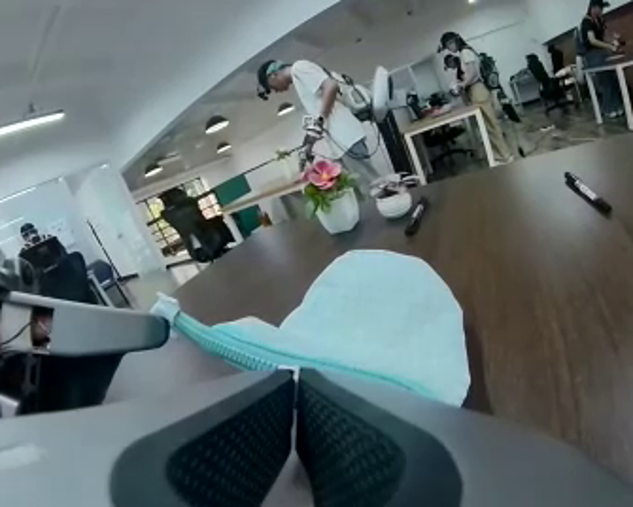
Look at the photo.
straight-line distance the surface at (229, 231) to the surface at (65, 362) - 2.99 m
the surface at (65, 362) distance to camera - 0.13 m
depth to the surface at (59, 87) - 2.67 m
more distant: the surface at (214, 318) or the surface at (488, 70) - the surface at (488, 70)
